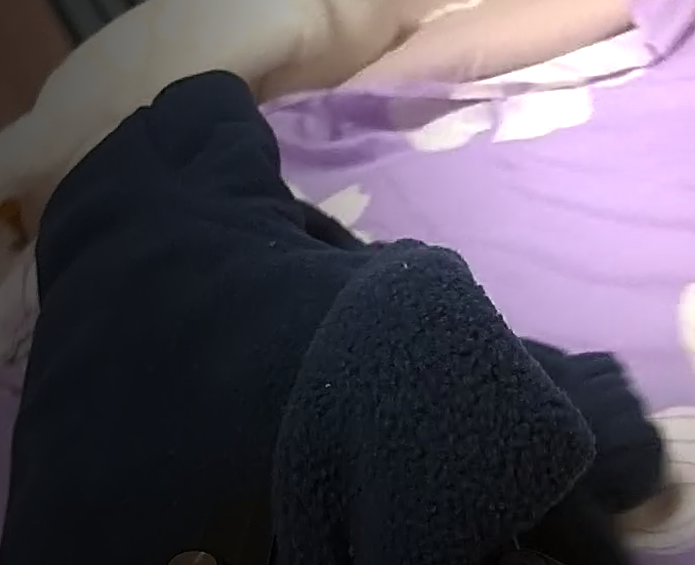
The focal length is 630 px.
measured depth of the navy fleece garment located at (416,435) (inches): 3.5
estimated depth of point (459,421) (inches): 3.5
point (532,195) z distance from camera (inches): 14.8
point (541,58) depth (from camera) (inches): 21.0
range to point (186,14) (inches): 24.5
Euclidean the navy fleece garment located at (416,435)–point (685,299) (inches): 7.9
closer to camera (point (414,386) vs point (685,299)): point (414,386)
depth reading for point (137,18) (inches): 25.9
